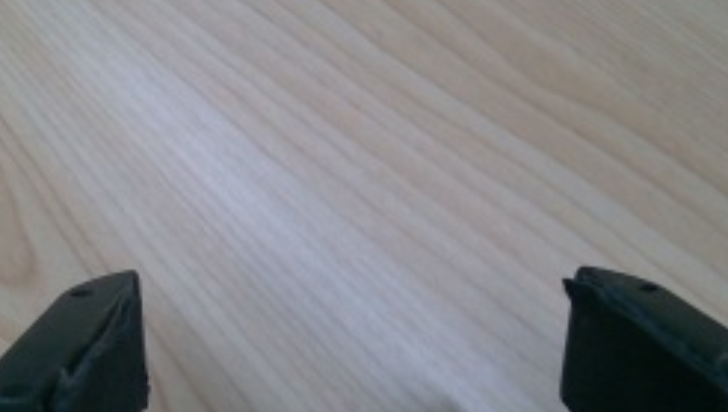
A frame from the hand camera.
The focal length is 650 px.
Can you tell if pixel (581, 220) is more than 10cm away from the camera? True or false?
True
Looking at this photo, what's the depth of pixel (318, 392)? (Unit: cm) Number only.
12.1
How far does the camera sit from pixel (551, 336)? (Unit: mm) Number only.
136
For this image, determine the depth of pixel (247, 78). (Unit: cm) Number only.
15.7
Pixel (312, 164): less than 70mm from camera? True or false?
False
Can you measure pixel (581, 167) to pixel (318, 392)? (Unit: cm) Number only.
8.5
